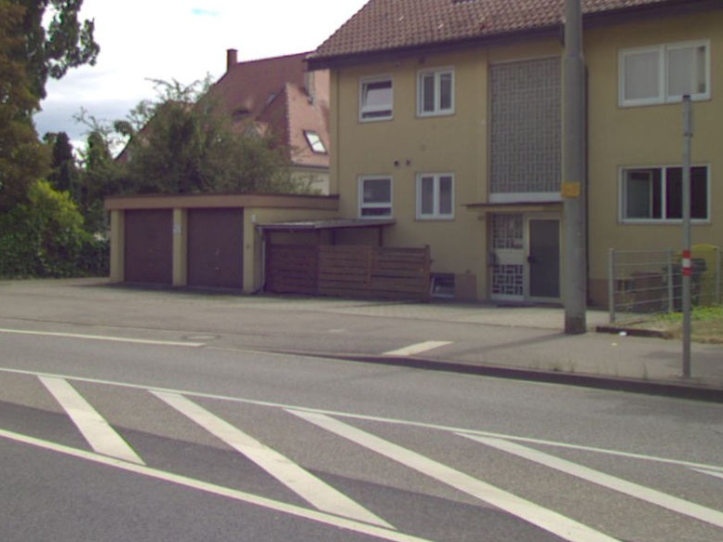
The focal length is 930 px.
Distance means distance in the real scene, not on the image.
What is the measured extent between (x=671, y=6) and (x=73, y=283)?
19.6 m

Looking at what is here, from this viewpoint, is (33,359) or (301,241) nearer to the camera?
(33,359)

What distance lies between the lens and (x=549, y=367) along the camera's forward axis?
38.2 ft

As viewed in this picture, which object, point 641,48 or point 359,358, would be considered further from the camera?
point 641,48

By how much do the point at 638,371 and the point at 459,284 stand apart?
511 inches

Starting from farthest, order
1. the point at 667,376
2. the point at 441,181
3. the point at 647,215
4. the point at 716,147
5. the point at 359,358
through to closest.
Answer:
the point at 441,181 > the point at 647,215 > the point at 716,147 > the point at 359,358 > the point at 667,376

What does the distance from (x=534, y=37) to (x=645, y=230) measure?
198 inches

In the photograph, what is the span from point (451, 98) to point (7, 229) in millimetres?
14032

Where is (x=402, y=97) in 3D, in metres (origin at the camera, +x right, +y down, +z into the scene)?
(1.09, -4.63, 25.27)

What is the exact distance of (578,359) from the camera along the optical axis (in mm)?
12391

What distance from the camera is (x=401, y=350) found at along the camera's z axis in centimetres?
1328

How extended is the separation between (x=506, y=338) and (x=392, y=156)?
11754 millimetres

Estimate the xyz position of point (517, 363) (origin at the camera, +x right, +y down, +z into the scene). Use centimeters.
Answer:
(194, 111, 1209)

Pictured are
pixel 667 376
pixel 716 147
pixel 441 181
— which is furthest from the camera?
pixel 441 181

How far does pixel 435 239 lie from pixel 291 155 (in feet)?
78.2

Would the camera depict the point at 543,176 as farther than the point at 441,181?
No

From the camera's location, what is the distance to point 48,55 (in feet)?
166

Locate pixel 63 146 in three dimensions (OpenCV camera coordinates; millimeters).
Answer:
(-24243, -9828, 73279)

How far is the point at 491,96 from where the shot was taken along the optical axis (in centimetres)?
2382

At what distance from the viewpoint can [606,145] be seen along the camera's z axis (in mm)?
22439

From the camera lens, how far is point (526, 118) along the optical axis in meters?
23.2

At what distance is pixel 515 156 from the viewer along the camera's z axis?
2334 centimetres

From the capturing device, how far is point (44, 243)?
28861mm
